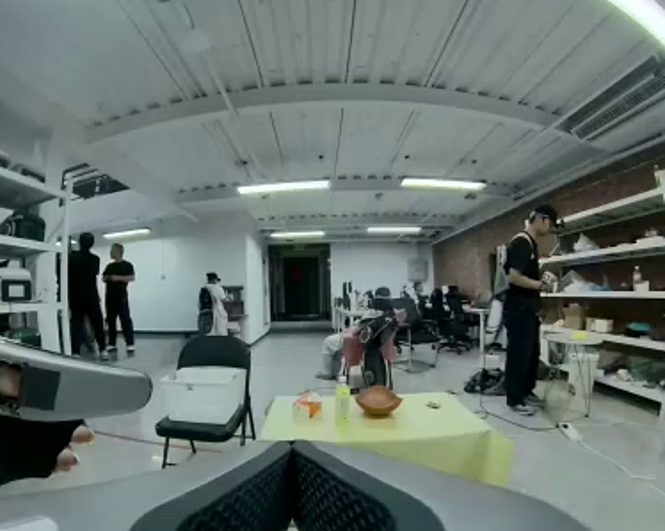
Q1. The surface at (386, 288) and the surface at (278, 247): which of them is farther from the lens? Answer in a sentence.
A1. It's the surface at (278, 247).

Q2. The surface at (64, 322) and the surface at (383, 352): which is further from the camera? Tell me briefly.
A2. Looks like the surface at (383, 352).

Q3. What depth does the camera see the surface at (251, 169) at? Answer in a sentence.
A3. The camera is 3.73m from the surface at (251, 169).

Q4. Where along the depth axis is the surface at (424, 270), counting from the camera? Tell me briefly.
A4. About 5.55m.

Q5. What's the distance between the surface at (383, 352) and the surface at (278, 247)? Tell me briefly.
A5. ~3.43m

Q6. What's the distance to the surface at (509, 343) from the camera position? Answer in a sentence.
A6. The camera is 2.03m from the surface at (509, 343).

